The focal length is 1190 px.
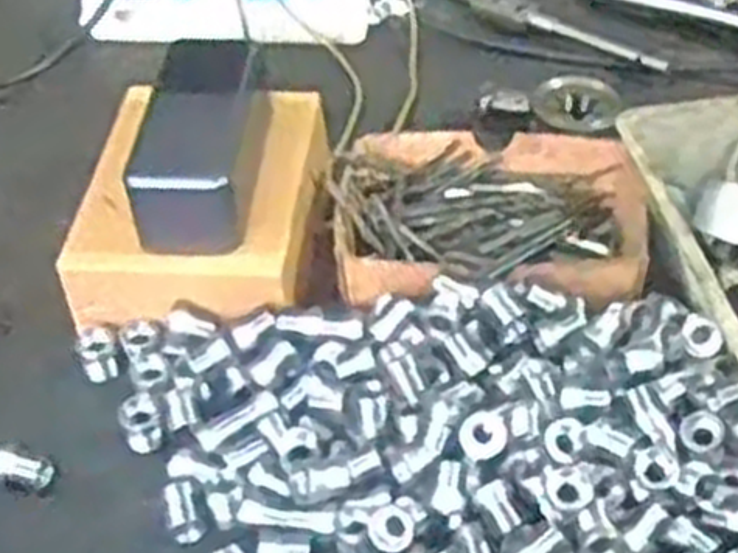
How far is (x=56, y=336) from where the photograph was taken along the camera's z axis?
668mm

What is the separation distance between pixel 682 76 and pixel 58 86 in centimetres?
44.3

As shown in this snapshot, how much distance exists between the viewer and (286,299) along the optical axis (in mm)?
638

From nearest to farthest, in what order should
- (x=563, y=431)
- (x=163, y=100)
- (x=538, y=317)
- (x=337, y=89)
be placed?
(x=563, y=431) → (x=538, y=317) → (x=163, y=100) → (x=337, y=89)

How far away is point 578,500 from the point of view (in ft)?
1.740

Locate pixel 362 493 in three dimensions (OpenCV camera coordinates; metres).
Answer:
(-0.003, 0.102, 0.566)

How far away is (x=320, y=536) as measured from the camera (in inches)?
21.56

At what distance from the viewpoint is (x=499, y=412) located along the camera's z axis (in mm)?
554

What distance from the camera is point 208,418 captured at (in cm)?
61.7

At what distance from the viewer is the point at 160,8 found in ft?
2.954

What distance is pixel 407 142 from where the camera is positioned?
72.0 cm

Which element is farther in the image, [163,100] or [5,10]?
[5,10]

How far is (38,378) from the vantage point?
2.109 ft

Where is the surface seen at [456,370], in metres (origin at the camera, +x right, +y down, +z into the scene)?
(0.043, 0.047, 0.591)

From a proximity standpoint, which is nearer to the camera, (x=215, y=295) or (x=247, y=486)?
(x=247, y=486)

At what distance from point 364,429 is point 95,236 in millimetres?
182

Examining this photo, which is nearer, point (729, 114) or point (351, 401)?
point (351, 401)

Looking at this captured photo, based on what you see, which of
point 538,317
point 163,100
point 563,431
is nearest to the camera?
point 563,431

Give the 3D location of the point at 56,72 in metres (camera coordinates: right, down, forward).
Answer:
(-0.222, -0.146, 0.897)

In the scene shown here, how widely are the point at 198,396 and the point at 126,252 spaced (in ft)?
0.273

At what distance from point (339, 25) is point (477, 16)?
0.347 ft

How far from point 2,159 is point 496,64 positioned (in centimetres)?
34.7

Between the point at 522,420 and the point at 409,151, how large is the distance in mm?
226
